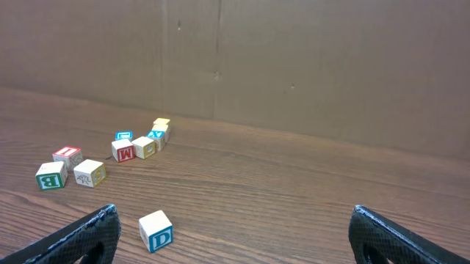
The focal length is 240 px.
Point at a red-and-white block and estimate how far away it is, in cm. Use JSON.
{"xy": [121, 146], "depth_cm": 43.1}
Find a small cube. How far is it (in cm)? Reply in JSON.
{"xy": [156, 226], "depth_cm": 27.6}
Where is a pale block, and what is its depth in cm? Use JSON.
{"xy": [90, 171], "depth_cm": 36.0}
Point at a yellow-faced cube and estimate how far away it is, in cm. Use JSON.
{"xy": [144, 144], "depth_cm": 44.5}
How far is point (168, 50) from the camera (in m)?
0.602
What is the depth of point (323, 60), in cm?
53.5
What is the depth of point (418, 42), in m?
0.486
